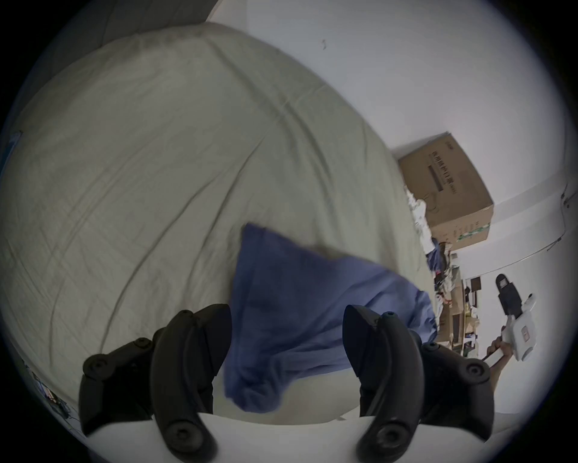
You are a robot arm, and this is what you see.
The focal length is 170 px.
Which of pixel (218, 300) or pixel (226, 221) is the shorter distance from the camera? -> pixel (218, 300)
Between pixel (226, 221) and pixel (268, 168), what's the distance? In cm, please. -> 9.8 centimetres
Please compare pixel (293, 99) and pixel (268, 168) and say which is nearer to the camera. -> pixel (268, 168)
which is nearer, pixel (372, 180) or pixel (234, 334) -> pixel (234, 334)
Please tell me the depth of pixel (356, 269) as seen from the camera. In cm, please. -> 24.3 centimetres
